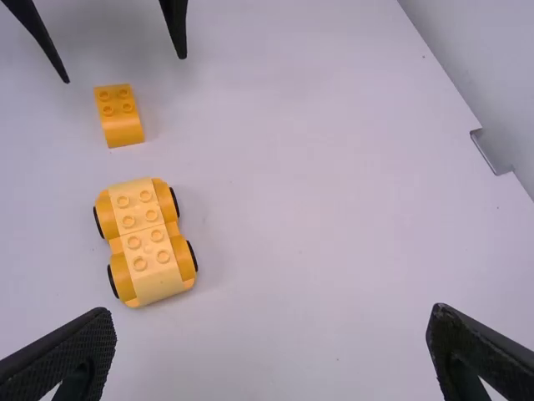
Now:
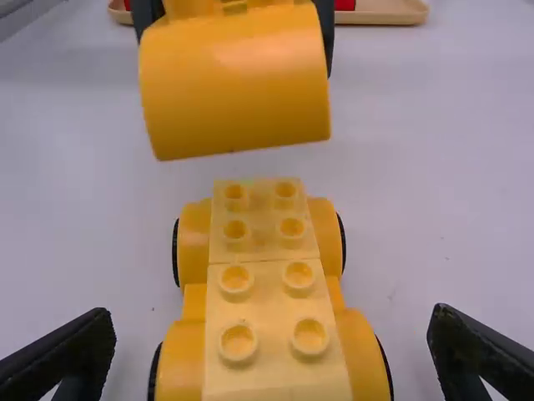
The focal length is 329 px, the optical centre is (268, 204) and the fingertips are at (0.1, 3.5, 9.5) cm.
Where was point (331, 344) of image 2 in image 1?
[171, 256]
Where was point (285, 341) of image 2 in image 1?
[155, 259]
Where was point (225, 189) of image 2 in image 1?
[117, 198]
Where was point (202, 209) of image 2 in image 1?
[105, 200]
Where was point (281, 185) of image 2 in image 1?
[142, 192]
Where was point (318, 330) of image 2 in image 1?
[166, 252]
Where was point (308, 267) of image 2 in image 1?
[159, 230]
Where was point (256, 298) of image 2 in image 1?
[142, 246]
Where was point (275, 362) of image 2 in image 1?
[153, 265]
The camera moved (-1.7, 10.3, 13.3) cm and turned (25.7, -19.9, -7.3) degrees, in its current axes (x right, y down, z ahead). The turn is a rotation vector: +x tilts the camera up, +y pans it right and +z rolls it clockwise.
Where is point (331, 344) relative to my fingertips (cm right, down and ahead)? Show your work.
In image 1: (171, 256)
Lens distortion: small
With the camera's turn undone = (171, 256) rotated by (-25.7, 19.9, 7.3) degrees = (266, 417)
Parallax in y = 417 − 344 = 73 px
Pixels from centre = 417 − 204 = 213 px
Depth = (focal length × move down − pixels from centre × move ahead) ÷ parallax = (329 × 10.3 − 213 × 13.3) ÷ 73 = (3388.7 − 2832.9) ÷ 73 = 555.8 ÷ 73 = 7.6 cm
Right of the camera = (x − centre x) × depth ÷ focal length = (331 − 268) × 7.6 ÷ 329 = 1.5 cm
Down from the camera = (y − centre y) × depth ÷ focal length = (344 − 204) × 7.6 ÷ 329 = 3.2 cm
From the fingertips = (right, down, depth) − fingertips = (1.5, 3.2, 7.6) − (0.1, 3.5, 9.5) = (1.4, -0.3, -1.9) cm
Is that point where the fingertips would close? yes
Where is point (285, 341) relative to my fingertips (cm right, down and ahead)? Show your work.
In image 1: (155, 259)
Lens distortion: small
With the camera's turn undone = (155, 259) rotated by (-25.7, 19.9, 7.3) degrees = (249, 416)
Parallax in y = 416 − 341 = 75 px
Pixels from centre = 416 − 204 = 212 px
Depth = (focal length × move down − pixels from centre × move ahead) ÷ parallax = (329 × 10.3 − 212 × 13.3) ÷ 75 = (3388.7 − 2819.6) ÷ 75 = 569.1 ÷ 75 = 7.6 cm
Right of the camera = (x − centre x) × depth ÷ focal length = (285 − 268) × 7.6 ÷ 329 = 0.4 cm
Down from the camera = (y − centre y) × depth ÷ focal length = (341 − 204) × 7.6 ÷ 329 = 3.2 cm
From the fingertips = (right, down, depth) − fingertips = (0.4, 3.2, 7.6) − (0.1, 3.5, 9.5) = (0.3, -0.3, -1.9) cm
Is that point where the fingertips would close? maybe
